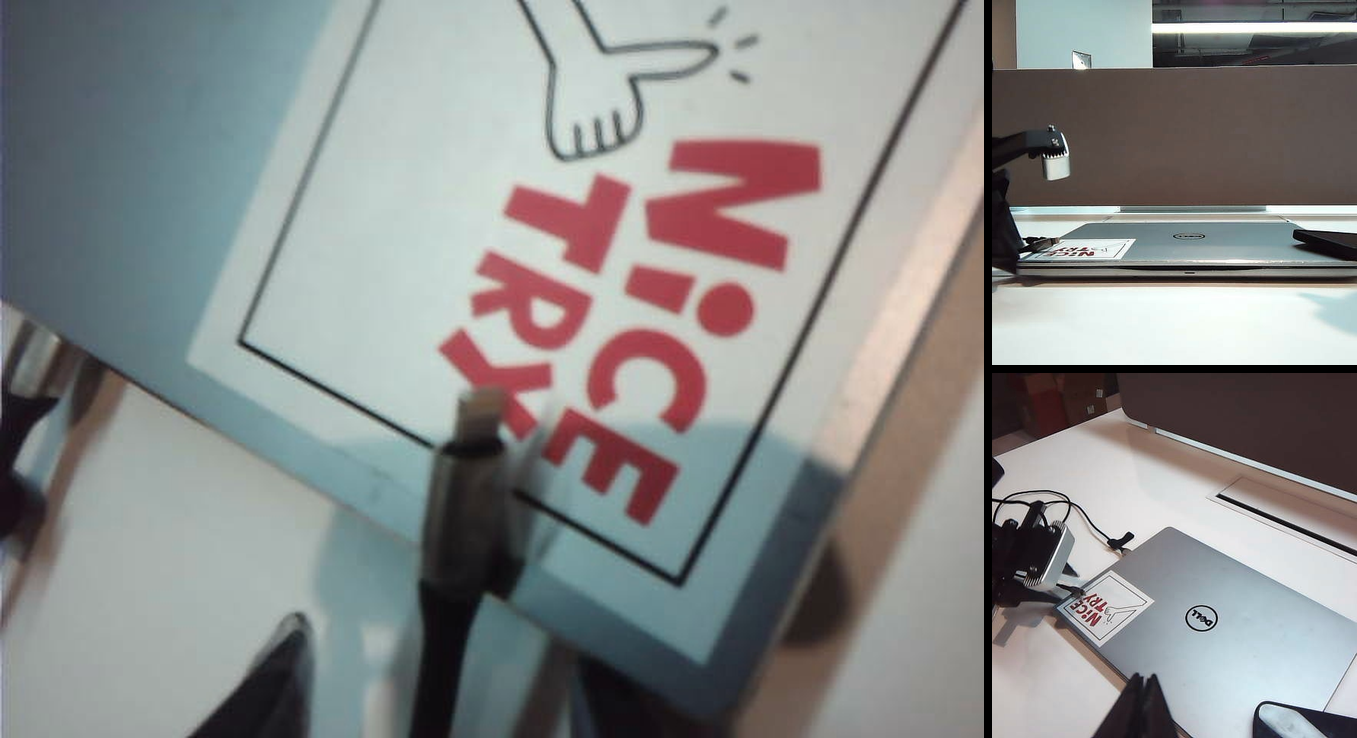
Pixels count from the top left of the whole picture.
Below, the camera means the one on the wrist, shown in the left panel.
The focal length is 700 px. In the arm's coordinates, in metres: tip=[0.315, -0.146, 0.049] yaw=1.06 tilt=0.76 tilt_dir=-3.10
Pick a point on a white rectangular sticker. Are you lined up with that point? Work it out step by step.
White rectangular sticker: at (615, 261)
Going straight down, the gripper lands at: (436, 650)
Error right in the picture ≈ 0.025 m
Error up in the picture ≈ 0.052 m
Picture right, in the arm's axes = (cos(yaw), sin(yaw)) = (cos(1.06), sin(1.06)) = (0.489, 0.872)
Picture up, in the arm's axes = (-sin(yaw), cos(yaw)) = (-0.872, 0.489)
Move = error right × picture right + error up × picture up = 0.025 × (0.489, 0.872) + 0.052 × (-0.872, 0.489) = (-0.033, 0.047) m
Goal = tip + move = (0.315, -0.146) + (-0.033, 0.047) = (0.282, -0.099) m
Distance to move = √((-0.033)² + 0.047²) = 0.057 m
Lined up (within 0.02 m)? 0.057 ≥ 0.02, so no
